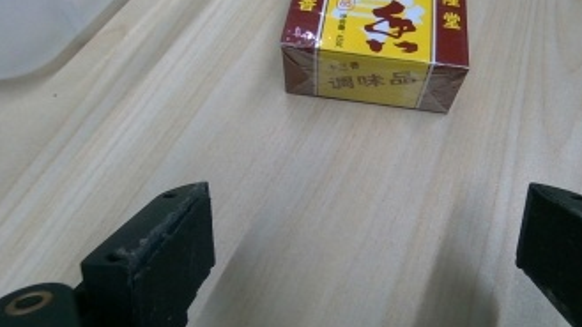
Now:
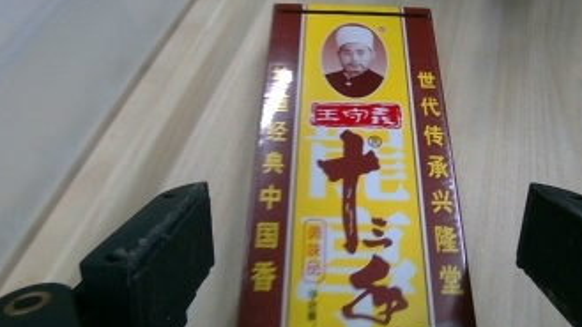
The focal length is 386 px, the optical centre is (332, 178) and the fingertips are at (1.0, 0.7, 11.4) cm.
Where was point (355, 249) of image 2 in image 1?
out of view
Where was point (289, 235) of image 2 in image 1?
out of view
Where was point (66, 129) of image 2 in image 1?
out of view
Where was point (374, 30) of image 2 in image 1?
out of view
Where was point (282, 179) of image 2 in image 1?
out of view
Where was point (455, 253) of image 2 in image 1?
[457, 7]
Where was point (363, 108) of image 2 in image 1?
out of view
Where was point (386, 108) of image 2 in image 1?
out of view
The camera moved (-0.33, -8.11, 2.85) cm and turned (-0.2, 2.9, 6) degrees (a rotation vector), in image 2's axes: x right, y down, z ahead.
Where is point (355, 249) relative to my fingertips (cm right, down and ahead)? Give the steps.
Match in image 1: out of view, so can't triangulate
Estimated depth ~ 10.0 cm
Right of the camera = (x - centre x) * depth / focal length = (355 - 332) * 10.0 / 386 = 0.6 cm
Down from the camera = (y - centre y) * depth / focal length = (249 - 178) * 10.0 / 386 = 1.8 cm
Offset = (right, down, depth) - fingertips = (0.6, 1.8, 10.0) - (1.0, 0.7, 11.4) = (-0.4, 1.1, -1.4) cm
Is that point where the fingertips would close? yes
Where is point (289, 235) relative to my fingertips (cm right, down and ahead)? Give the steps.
Match in image 1: out of view, so can't triangulate
Estimated depth ~ 10.1 cm
Right of the camera = (x - centre x) * depth / focal length = (289 - 332) * 10.1 / 386 = -1.1 cm
Down from the camera = (y - centre y) * depth / focal length = (235 - 178) * 10.1 / 386 = 1.5 cm
Offset = (right, down, depth) - fingertips = (-1.1, 1.5, 10.1) - (1.0, 0.7, 11.4) = (-2.1, 0.8, -1.3) cm
Is that point where the fingertips would close? maybe
